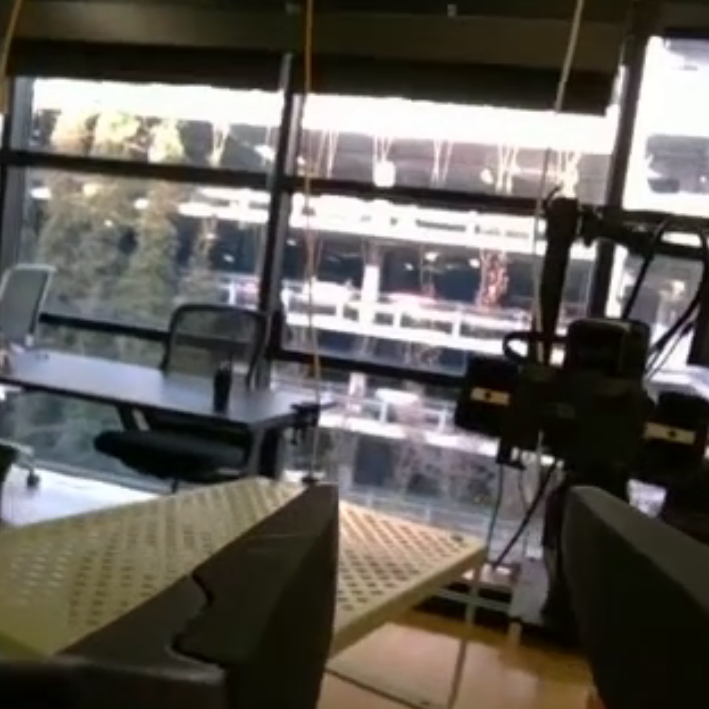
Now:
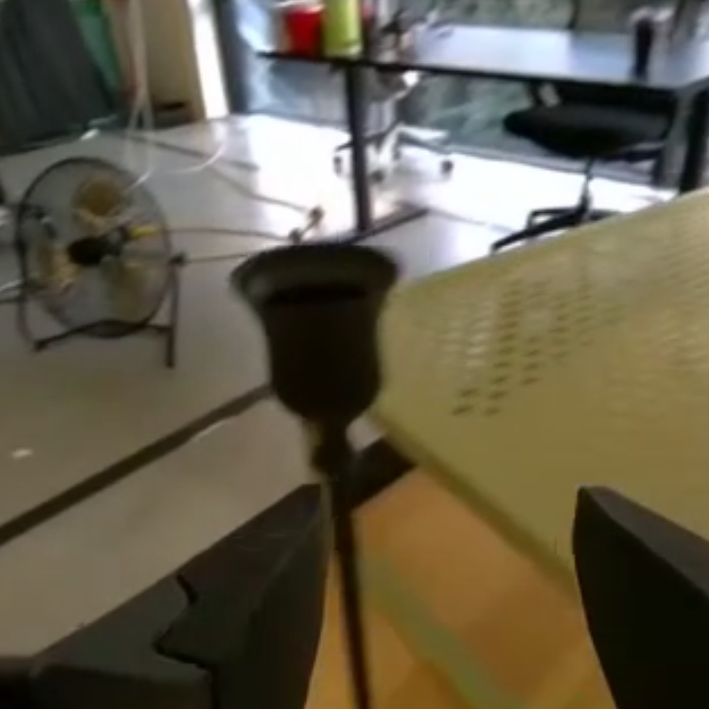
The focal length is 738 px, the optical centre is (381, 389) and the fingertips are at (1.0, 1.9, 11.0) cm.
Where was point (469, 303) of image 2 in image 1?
[64, 543]
